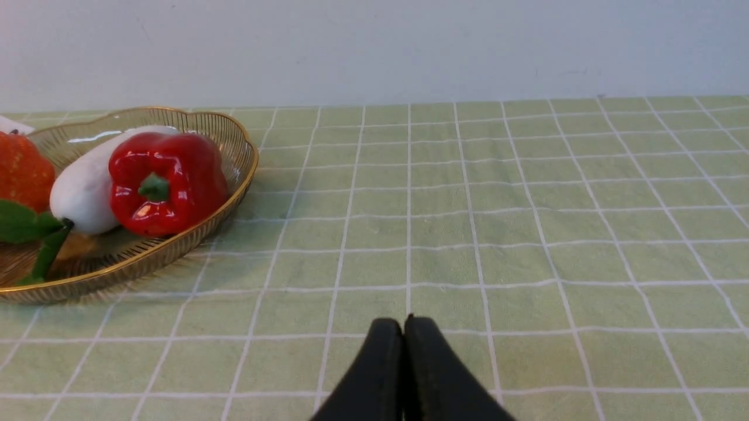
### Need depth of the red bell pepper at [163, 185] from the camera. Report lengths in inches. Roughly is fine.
about 14 in

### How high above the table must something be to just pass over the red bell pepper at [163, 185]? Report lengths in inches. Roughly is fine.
about 3 in

